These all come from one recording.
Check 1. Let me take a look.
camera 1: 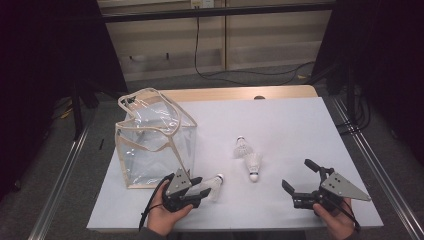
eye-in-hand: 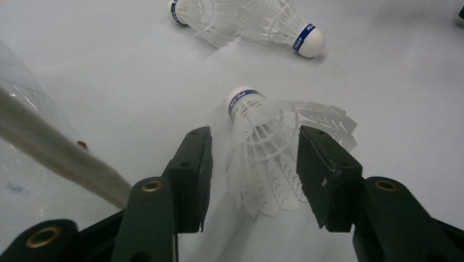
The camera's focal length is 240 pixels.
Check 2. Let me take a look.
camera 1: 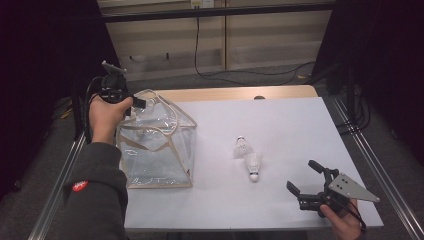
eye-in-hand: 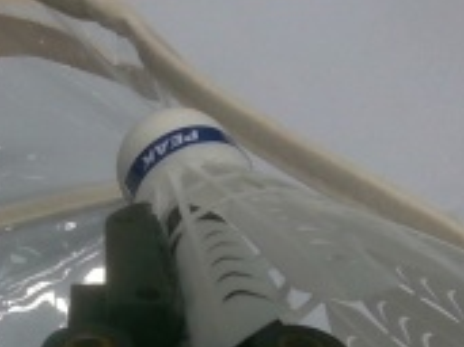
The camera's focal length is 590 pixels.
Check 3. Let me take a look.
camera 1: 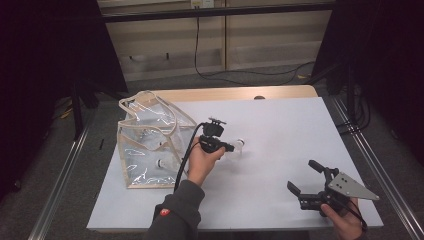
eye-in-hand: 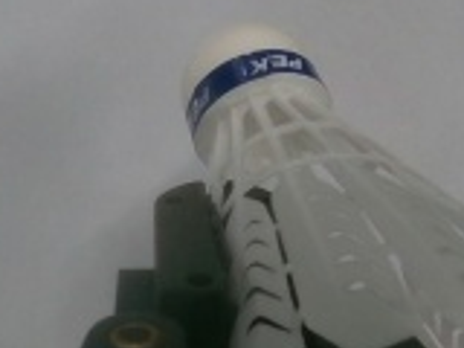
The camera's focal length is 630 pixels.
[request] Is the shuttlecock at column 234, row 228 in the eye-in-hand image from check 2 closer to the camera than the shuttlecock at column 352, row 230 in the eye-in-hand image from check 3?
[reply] no
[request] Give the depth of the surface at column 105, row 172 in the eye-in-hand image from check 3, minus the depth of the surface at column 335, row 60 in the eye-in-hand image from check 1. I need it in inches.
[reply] -2.3
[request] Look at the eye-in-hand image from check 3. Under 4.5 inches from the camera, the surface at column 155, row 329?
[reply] yes
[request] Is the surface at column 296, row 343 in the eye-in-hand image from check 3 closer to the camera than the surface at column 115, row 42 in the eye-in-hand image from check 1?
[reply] yes
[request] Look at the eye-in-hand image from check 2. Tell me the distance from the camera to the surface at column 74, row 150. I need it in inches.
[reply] 12.4
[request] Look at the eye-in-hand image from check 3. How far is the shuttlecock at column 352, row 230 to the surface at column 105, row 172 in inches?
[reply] 3.7
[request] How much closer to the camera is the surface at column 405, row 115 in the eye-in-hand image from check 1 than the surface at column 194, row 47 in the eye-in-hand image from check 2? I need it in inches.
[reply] 7.9
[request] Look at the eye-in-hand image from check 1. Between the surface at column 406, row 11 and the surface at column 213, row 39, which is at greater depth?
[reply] surface at column 406, row 11
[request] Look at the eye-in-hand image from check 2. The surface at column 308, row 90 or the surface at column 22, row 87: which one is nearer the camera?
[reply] surface at column 22, row 87
